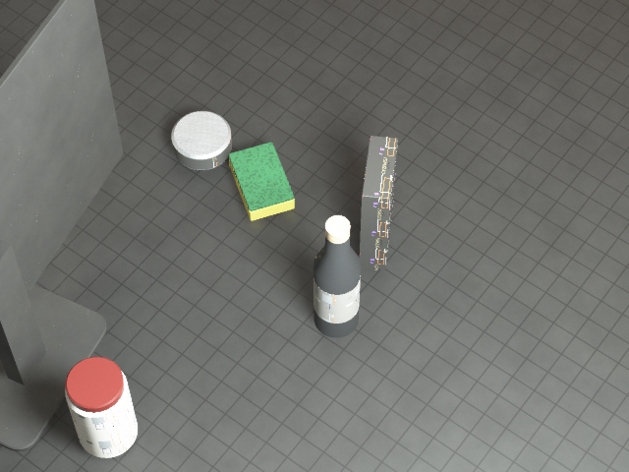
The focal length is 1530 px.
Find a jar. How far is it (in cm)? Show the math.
Pixel: (101, 407)
Endpoints: (71, 416), (129, 398)
Size in the image = sqrt((129 - 71)^2 + (416 - 398)^2) = 61 px
Physical size ≈ 7.4 cm
Distance from the camera = focal length * physical size / size in the image = 1530 * 7.4 / 61 = 185.6 cm
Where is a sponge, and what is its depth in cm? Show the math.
Pixel: (261, 181)
Endpoints: (239, 189), (284, 172)
Size in the image = sqrt((284 - 239)^2 + (189 - 172)^2) = 48 px
Physical size ≈ 6.8 cm
Distance from the camera = focal length * physical size / size in the image = 1530 * 6.8 / 48 = 216.8 cm
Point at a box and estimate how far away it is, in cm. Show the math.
Pixel: (377, 202)
Endpoints: (362, 202), (392, 204)
Size in the image = sqrt((392 - 362)^2 + (204 - 202)^2) = 30 px
Physical size ≈ 3.9 cm
Distance from the camera = focal length * physical size / size in the image = 1530 * 3.9 / 30 = 198.9 cm
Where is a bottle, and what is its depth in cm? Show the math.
Pixel: (336, 281)
Endpoints: (314, 276), (360, 276)
Size in the image = 360 - 314 = 46 px
Physical size ≈ 5.8 cm
Distance from the camera = focal length * physical size / size in the image = 1530 * 5.8 / 46 = 192.9 cm
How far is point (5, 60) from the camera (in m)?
2.283
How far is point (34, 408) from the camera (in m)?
1.968
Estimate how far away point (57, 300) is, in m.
2.053
